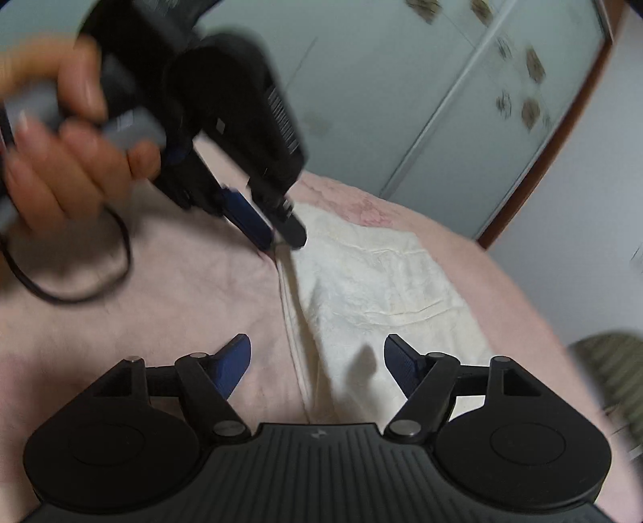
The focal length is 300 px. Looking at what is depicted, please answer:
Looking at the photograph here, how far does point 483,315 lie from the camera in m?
0.409

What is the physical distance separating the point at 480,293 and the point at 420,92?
0.665 metres

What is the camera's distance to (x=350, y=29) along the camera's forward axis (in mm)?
580

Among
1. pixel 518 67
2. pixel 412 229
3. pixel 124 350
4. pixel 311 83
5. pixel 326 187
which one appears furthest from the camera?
pixel 518 67

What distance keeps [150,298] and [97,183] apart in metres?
0.082

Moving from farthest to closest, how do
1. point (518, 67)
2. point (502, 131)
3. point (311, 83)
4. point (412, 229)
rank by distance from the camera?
1. point (502, 131)
2. point (518, 67)
3. point (311, 83)
4. point (412, 229)

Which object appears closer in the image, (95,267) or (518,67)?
(95,267)

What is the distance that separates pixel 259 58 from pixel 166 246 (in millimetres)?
152

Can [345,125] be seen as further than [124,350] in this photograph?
Yes

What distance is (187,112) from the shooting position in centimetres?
12.6

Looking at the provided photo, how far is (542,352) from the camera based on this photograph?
45.7cm

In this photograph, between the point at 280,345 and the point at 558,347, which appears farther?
the point at 558,347

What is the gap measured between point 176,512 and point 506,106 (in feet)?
4.502

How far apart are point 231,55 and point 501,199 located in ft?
5.233

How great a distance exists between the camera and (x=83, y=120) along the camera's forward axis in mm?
88

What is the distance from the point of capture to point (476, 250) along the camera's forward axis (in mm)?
710

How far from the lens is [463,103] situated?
0.848 m

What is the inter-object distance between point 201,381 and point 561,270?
159.2 centimetres

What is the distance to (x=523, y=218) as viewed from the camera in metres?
1.309

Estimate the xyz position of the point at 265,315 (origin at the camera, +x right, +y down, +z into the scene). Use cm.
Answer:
(-3.6, 3.0, 20.5)

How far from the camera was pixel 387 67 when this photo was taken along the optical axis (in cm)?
68.8

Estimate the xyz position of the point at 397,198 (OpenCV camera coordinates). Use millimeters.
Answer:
(291, -269, 1064)

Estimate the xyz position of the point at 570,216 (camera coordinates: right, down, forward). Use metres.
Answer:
(1.243, -0.275, 1.087)
